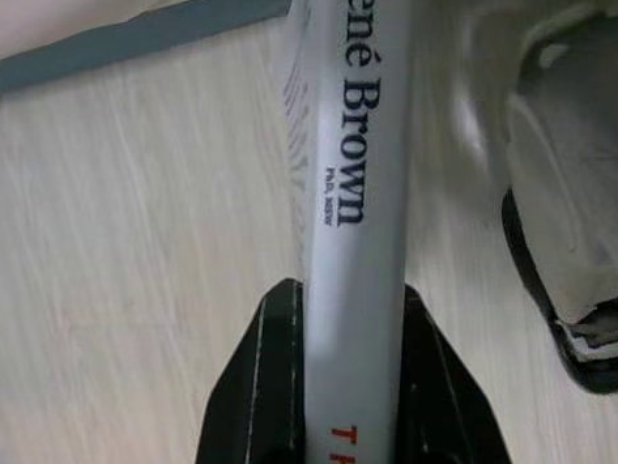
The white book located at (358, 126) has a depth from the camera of 0.06 m.
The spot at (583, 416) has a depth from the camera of 0.51 m.
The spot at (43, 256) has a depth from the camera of 0.66 m.
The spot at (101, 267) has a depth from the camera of 0.64 m.
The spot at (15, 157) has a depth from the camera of 0.63 m.
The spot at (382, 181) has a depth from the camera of 0.07 m.
